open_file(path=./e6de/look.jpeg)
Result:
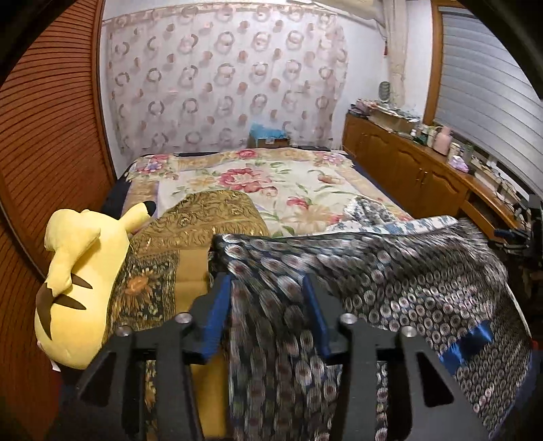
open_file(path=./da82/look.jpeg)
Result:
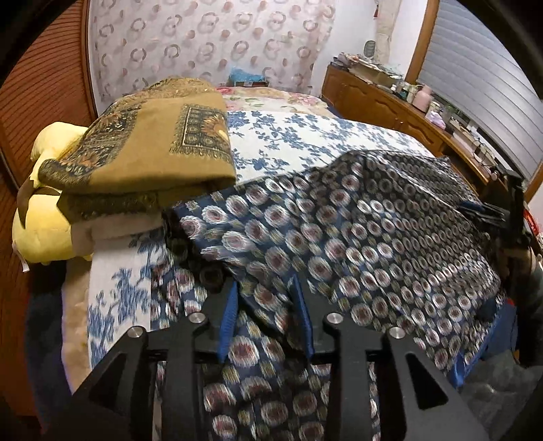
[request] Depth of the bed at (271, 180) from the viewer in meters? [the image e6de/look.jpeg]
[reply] 1.01m
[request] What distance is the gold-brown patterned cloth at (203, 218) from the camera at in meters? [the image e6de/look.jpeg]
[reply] 0.25m
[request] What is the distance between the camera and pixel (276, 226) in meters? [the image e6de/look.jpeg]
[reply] 0.74m
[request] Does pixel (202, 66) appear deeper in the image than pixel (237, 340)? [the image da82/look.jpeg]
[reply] yes
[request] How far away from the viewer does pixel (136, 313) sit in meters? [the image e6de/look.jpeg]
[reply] 0.15m
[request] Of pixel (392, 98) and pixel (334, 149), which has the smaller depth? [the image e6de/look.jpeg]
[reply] pixel (392, 98)
